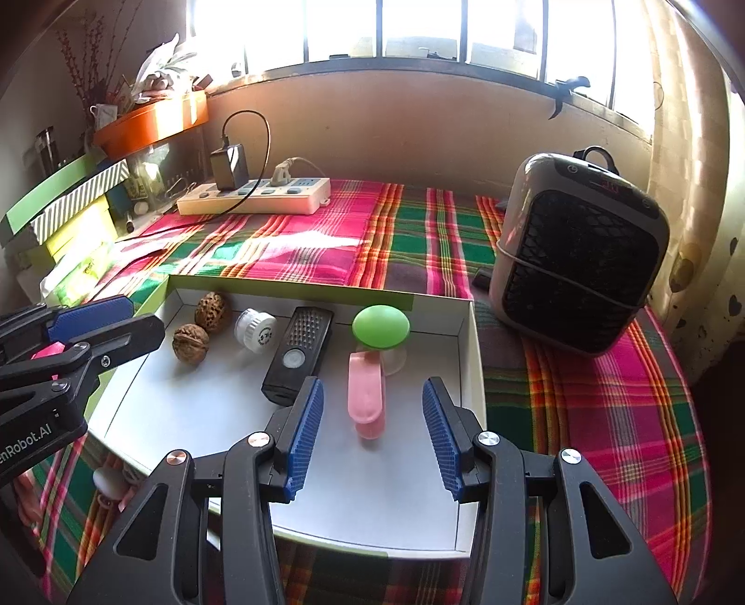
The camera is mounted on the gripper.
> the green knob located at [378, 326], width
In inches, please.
Best guess: 1.3 in.
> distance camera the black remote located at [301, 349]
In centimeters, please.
16.1 cm, roughly.
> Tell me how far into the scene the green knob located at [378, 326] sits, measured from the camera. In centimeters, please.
Around 16.2 cm.
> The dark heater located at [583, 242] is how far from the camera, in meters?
Estimated at 0.130 m.
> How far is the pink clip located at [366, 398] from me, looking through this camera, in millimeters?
139 mm from the camera.
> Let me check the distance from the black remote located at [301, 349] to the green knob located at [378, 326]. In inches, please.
Roughly 1.8 in.
